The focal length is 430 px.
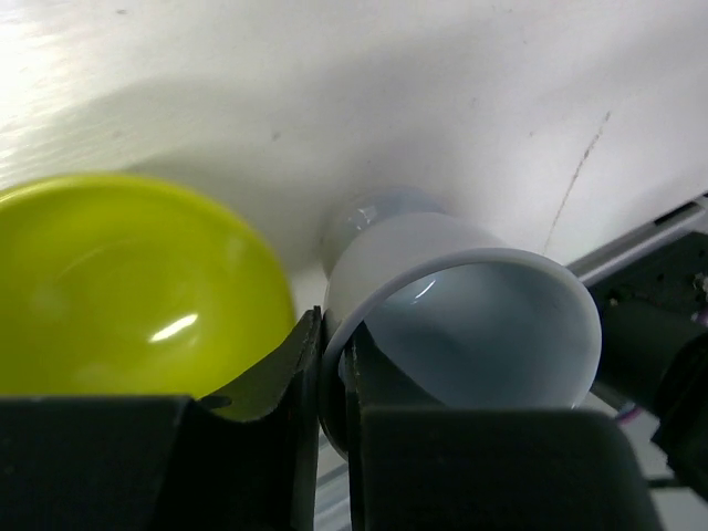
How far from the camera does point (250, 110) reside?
0.178 meters

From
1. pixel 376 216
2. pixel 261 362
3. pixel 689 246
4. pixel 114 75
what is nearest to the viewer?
pixel 261 362

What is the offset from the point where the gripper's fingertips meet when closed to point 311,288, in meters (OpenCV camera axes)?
(-0.014, -0.008, 0.067)

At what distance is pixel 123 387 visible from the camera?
17.2 centimetres

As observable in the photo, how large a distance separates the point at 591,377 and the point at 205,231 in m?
0.137

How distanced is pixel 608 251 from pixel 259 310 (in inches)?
9.63

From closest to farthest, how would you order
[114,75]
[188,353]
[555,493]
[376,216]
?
[555,493] < [114,75] < [188,353] < [376,216]

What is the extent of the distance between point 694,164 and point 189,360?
338 mm

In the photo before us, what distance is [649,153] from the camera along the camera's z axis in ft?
0.891

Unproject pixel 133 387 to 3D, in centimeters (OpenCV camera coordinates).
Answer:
(-8.9, 4.8, 17.4)

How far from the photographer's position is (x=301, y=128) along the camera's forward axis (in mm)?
188

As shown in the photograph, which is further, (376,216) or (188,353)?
(376,216)

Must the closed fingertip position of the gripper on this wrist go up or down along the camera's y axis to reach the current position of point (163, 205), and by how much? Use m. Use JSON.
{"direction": "up", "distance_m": 0.039}

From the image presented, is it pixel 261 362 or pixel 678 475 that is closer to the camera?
pixel 261 362

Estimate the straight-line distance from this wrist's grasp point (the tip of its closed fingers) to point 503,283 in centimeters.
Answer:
6.3

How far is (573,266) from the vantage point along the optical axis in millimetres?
282

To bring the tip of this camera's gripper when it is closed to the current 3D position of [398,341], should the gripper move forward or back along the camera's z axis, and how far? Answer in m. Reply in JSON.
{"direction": "forward", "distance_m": 0.034}

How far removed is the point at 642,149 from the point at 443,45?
0.158 meters

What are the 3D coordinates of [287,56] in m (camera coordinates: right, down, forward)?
(-0.027, -0.087, 0.176)

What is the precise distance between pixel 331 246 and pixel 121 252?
0.089 metres

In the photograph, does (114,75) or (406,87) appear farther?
(406,87)

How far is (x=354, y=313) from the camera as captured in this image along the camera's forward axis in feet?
0.371

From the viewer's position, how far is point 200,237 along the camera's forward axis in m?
0.158

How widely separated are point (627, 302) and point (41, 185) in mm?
308

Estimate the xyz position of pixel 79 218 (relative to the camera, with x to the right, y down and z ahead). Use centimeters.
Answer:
(-9.0, -1.7, 14.2)

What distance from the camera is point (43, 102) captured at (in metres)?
0.153

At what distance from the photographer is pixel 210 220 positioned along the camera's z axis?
14.0cm
